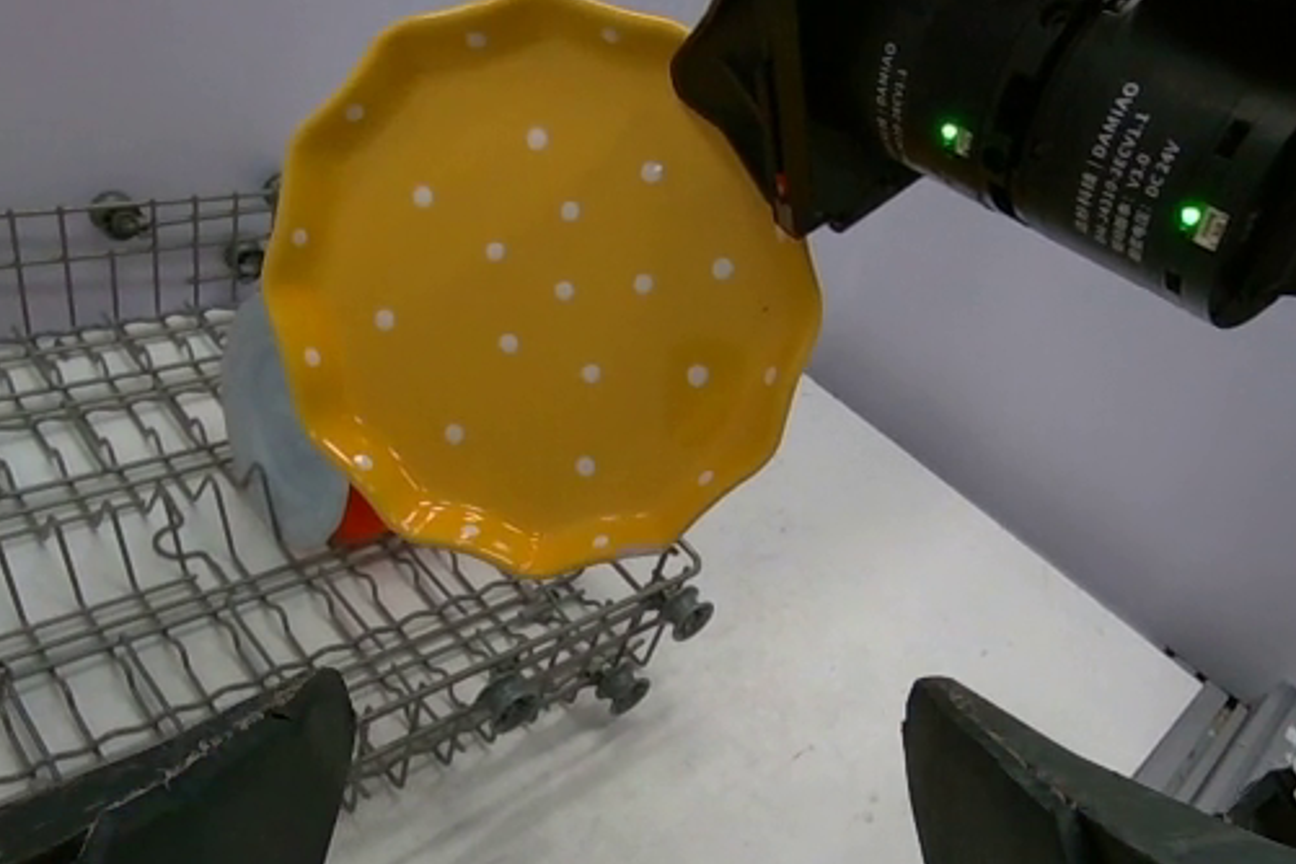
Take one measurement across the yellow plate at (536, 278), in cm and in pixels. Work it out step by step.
Physical size ≈ 19.7 cm
Edge pixels: (384, 32), (671, 541)
Size in pixels = sqrt((671 - 384)^2 + (541 - 32)^2) = 584 px
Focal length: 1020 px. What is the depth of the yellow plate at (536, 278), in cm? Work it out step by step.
Distance from the camera = focal length * physical size / size in pixels = 1020 * 19.7 / 584 = 34.4 cm
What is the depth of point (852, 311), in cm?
94.4
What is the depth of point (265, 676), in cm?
55.2
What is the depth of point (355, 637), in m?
0.590
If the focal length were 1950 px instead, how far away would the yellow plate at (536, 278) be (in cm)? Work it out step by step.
Distance from the camera = focal length * physical size / size in pixels = 1950 * 19.7 / 584 = 65.8 cm
